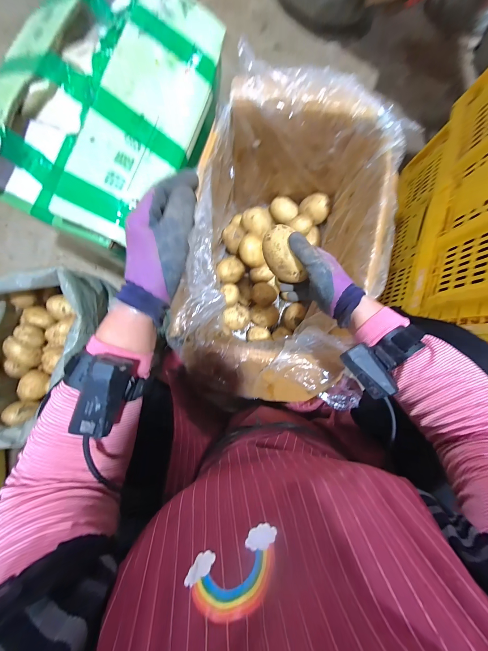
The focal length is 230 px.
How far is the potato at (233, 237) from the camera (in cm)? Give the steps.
Endpoints: (239, 225), (228, 252)
True size ≈ 8.3 cm
Size in the image = √((239 - 228)² + (252 - 225)²) = 29 px
Distance from the camera = focal length × true size / size in the image = 230 × 8.3 / 29 = 65.8 cm
